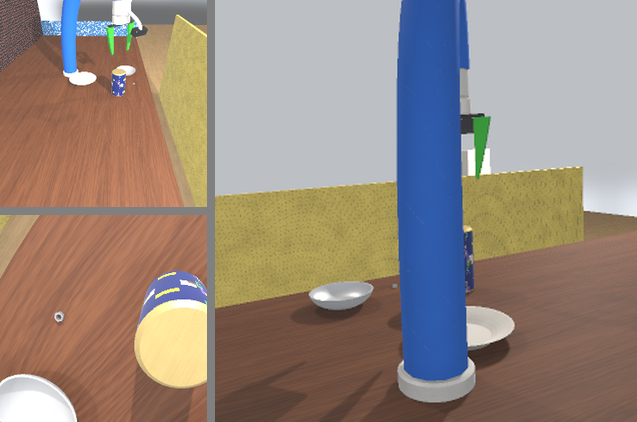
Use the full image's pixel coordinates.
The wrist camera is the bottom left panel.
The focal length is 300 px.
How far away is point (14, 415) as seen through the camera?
0.38m

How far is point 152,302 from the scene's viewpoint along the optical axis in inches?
8.24

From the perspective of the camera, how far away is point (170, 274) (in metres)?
0.27

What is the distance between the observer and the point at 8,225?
3.317ft

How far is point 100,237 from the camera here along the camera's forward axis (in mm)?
298

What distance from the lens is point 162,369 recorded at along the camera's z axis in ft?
0.65

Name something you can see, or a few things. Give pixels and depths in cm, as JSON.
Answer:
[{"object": "bowl", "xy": [35, 411], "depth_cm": 38.2}, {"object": "can", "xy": [181, 332], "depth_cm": 18.6}, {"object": "nut", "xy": [57, 318], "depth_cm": 33.2}]

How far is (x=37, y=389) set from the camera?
0.37m
